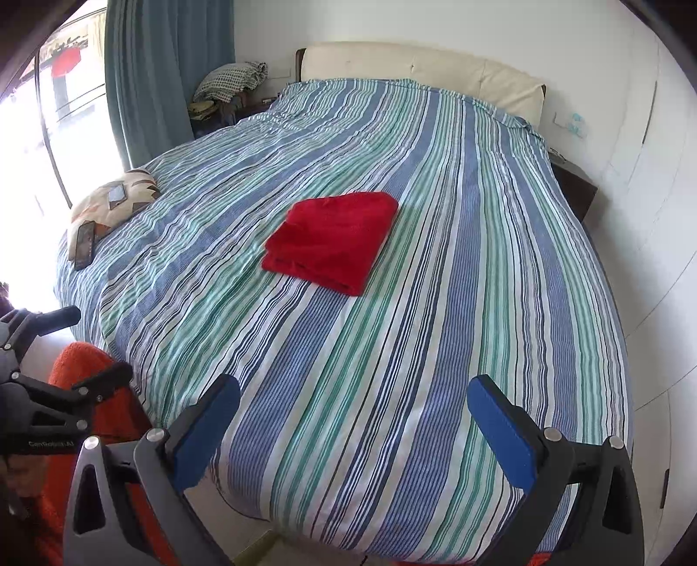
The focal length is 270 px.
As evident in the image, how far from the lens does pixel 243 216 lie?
55.7cm

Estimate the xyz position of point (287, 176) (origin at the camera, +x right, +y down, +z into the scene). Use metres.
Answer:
(-0.182, -0.347, 0.689)

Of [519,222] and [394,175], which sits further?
[394,175]

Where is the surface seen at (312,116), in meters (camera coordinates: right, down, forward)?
(-0.212, -0.981, 1.192)

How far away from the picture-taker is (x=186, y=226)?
54.4 cm

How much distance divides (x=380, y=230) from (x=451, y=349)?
24.9 centimetres

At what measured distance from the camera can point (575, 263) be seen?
1.484 feet

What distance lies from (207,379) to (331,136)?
100.7 centimetres

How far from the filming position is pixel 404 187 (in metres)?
0.636

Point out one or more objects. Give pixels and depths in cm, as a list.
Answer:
- cloth (332, 240): 44.3 cm

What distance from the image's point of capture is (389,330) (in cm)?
37.5

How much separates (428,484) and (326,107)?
5.373 feet

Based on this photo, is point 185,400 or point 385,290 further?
point 385,290

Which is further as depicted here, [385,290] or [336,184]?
[336,184]

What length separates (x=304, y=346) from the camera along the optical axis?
1.177 ft

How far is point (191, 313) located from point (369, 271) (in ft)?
1.011

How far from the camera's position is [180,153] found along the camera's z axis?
91.8cm

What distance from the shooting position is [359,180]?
2.179 ft
